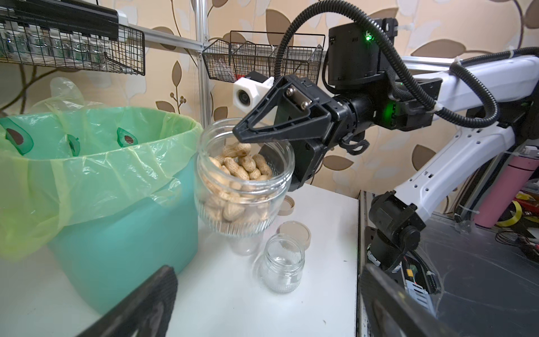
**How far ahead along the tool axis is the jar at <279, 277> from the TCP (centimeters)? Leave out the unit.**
15.4

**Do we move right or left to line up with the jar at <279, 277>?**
right

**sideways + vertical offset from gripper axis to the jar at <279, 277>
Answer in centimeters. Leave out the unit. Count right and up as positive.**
1.9, -22.7

